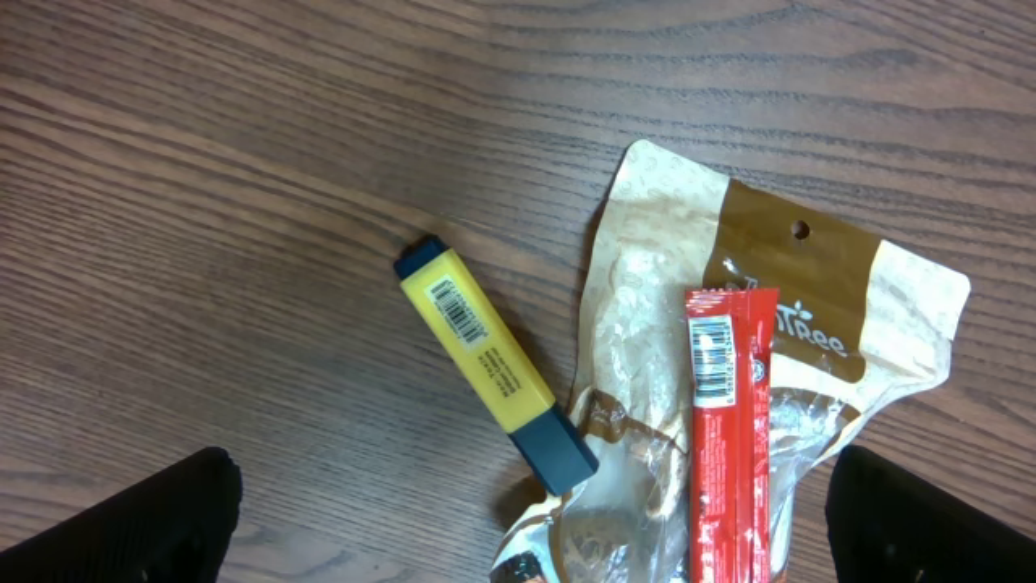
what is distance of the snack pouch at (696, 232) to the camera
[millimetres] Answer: 202 millimetres
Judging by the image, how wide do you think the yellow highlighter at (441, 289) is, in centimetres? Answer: 2.4 centimetres
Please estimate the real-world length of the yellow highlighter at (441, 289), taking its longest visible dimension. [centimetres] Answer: 11.6 centimetres
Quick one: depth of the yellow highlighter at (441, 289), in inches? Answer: 8.0 inches
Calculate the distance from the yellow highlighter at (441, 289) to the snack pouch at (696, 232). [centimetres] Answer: 10.1 centimetres
